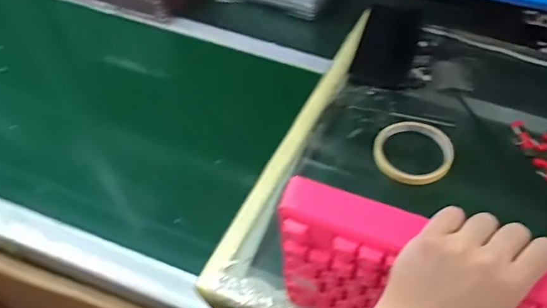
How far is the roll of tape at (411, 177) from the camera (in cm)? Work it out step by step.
Opposite edges: (372, 153), (454, 153)
Real span ≈ 9.5 cm
Apparent span = 454 - 372 = 82 px
Focal length ≈ 470 px
Distance = focal length · real span / apparent span = 470 · 9.5 / 82 = 54.5 cm
